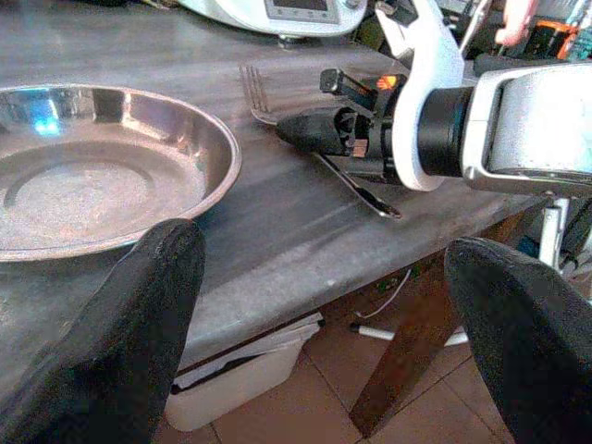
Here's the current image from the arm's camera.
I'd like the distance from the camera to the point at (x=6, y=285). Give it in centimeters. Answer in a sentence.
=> From the lens, the point at (x=6, y=285) is about 15.5 centimetres away.
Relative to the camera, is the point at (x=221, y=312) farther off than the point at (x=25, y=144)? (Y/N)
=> N
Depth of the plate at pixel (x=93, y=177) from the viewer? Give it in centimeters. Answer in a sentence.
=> Along the camera's viewing axis, the plate at pixel (x=93, y=177) is 21.7 centimetres out.
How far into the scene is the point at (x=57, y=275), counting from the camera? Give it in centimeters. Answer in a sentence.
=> The point at (x=57, y=275) sits 16.3 centimetres from the camera.
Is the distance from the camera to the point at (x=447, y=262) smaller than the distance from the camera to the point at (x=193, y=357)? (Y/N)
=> Y
